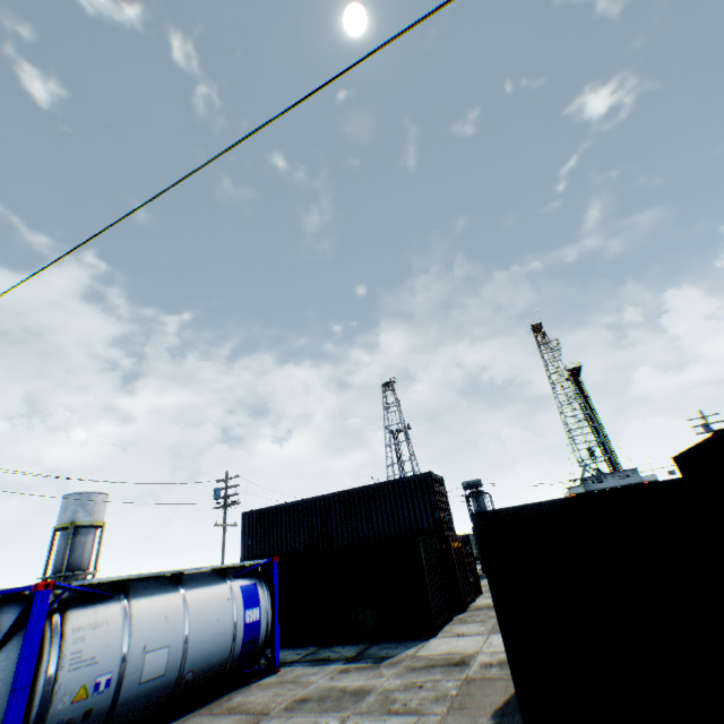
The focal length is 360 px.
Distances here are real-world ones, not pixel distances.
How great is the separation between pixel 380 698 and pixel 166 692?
4.74m

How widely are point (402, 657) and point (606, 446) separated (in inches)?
2193

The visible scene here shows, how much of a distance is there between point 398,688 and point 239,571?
18.6ft

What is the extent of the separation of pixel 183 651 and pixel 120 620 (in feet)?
6.06

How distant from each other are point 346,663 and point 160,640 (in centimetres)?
537

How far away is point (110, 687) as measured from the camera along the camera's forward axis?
699 cm

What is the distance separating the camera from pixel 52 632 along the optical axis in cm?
653

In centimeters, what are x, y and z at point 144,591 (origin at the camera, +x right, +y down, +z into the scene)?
(-505, 531, 839)

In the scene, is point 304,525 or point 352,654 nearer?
point 352,654

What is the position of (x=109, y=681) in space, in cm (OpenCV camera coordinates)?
(-488, 617, 698)

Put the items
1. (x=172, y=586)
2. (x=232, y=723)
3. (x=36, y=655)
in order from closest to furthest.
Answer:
(x=36, y=655)
(x=232, y=723)
(x=172, y=586)

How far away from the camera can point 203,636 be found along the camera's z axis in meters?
8.97

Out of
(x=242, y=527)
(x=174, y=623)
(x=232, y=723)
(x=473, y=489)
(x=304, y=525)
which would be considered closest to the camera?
(x=232, y=723)

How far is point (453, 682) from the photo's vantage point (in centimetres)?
786

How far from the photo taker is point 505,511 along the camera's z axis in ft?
17.4

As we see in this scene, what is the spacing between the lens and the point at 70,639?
6.69 metres

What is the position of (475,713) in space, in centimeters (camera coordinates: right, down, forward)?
(199, 614, 633)

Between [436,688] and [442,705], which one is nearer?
[442,705]

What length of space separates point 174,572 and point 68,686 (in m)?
3.00

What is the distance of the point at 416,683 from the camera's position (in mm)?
8102

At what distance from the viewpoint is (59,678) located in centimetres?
634

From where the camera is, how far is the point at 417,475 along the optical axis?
18688mm

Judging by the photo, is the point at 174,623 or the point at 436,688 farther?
the point at 174,623
